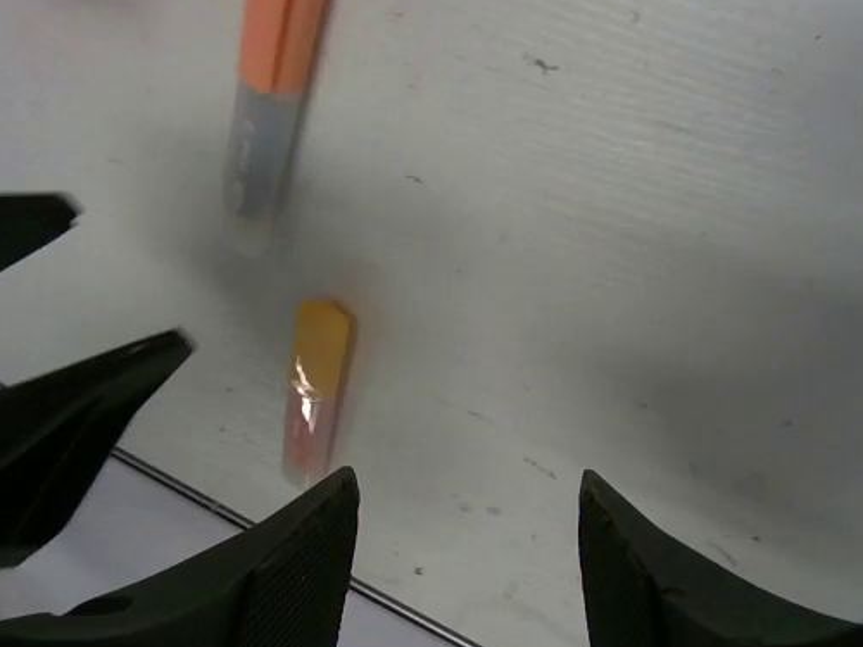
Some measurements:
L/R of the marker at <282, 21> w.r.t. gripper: left
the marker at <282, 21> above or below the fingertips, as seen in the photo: above
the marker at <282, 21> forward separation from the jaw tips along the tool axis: 148 millimetres
